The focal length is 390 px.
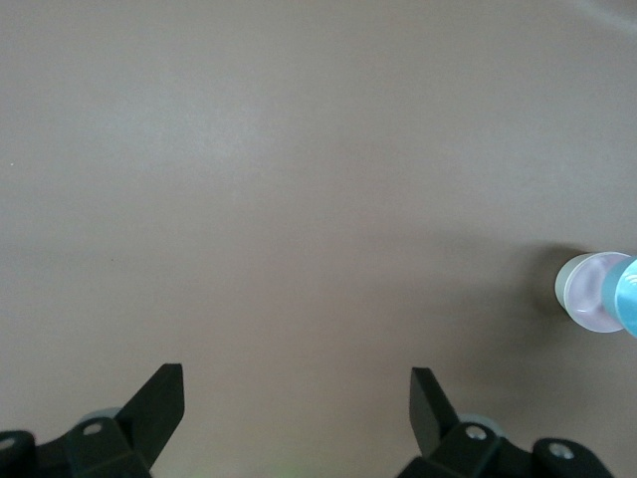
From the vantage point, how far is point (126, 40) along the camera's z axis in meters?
0.561

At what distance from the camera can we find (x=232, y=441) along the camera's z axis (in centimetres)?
65.7

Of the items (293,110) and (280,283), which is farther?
(280,283)

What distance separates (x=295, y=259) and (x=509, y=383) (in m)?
0.405

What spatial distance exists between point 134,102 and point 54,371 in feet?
1.532

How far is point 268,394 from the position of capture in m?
0.641

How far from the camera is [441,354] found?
0.622m

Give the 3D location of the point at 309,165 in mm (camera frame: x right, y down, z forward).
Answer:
(-19, -117, 582)

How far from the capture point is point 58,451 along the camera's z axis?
0.103 m

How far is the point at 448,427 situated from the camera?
11.4 cm

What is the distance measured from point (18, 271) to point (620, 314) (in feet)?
2.896

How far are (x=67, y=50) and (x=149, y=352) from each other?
47.9 centimetres

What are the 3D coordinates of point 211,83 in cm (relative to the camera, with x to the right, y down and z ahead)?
(-16.3, -23.7, 56.7)

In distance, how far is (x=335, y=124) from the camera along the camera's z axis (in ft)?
1.877

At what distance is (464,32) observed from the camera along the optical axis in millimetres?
548
